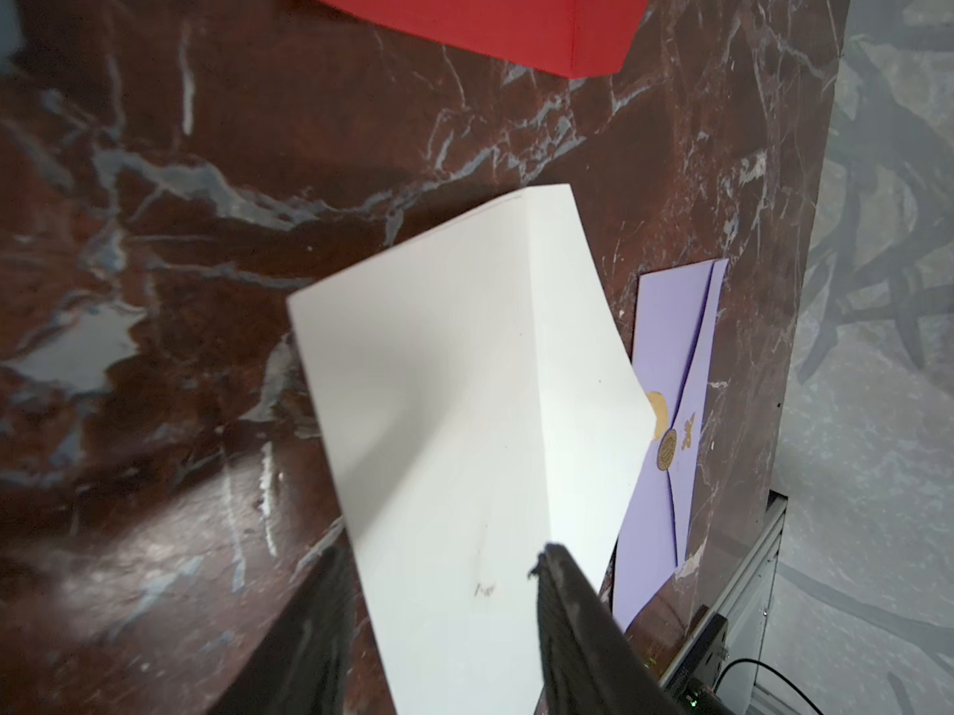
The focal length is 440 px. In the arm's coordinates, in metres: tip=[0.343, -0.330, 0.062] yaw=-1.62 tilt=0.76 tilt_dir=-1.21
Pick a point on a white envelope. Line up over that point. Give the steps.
White envelope: pixel (467, 370)
Spot straight below the gripper: (339, 475)
Offset right in the picture ≈ 0.050 m
Offset up in the picture ≈ 0.021 m
Picture right, in the arm's axes = (cos(yaw), sin(yaw)) = (cos(-1.62), sin(-1.62)) = (-0.049, -0.999)
Picture up, in the arm's axes = (-sin(yaw), cos(yaw)) = (0.999, -0.049)
Move = offset right × picture right + offset up × picture up = 0.050 × (-0.049, -0.999) + 0.021 × (0.999, -0.049) = (0.019, -0.051) m
Target = tip + move = (0.343, -0.330) + (0.019, -0.051) = (0.362, -0.381) m
Distance to move = √(0.019² + (-0.051)²) = 0.054 m
Already lined up (within 0.02 m)? 0.054 ≥ 0.02, so no
